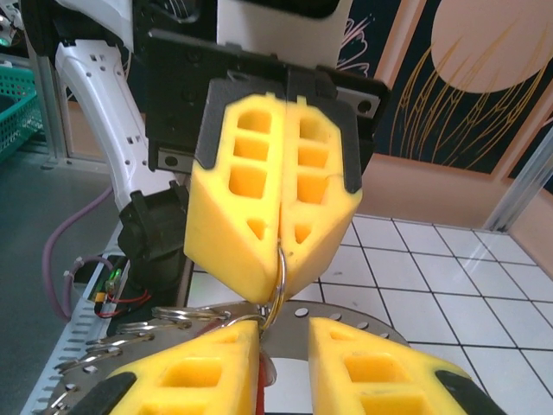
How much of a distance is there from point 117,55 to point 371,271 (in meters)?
0.495

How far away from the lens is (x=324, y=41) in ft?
0.451

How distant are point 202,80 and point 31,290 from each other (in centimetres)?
43.8

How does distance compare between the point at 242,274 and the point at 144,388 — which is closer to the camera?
the point at 144,388

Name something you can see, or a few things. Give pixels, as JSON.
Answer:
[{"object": "key", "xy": [263, 392]}]

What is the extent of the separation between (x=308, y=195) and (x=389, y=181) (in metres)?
0.713

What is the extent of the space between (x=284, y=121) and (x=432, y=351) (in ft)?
1.591

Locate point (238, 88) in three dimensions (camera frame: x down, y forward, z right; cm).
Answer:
(-4.1, 11.4, -1.2)

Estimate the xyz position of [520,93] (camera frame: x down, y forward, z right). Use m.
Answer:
(-0.235, 0.676, 0.489)

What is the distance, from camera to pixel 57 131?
0.643m

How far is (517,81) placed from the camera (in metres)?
0.661

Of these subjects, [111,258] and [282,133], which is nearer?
[282,133]

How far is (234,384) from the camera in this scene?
0.061 m

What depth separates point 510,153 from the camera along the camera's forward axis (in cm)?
75.3

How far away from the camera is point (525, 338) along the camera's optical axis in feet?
1.758

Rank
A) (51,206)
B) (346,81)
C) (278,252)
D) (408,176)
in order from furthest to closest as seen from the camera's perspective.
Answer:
(408,176), (51,206), (346,81), (278,252)

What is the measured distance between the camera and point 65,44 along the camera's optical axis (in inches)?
14.81

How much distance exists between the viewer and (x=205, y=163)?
0.094 metres
